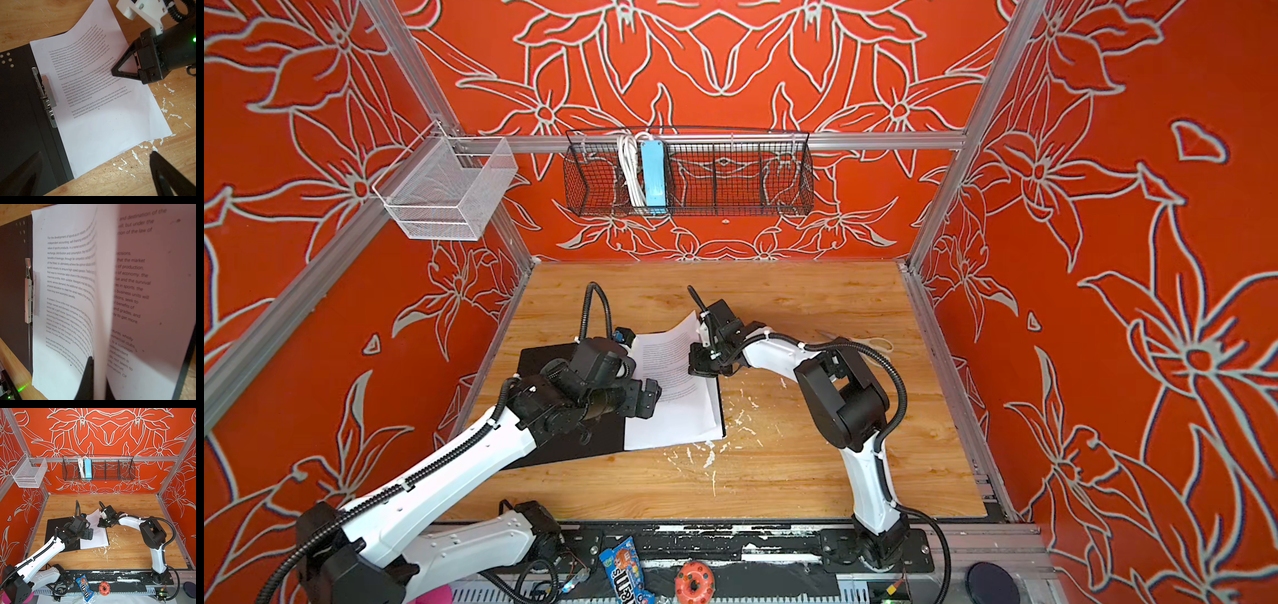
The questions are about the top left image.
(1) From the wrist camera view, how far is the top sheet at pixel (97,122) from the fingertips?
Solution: 16.0 cm.
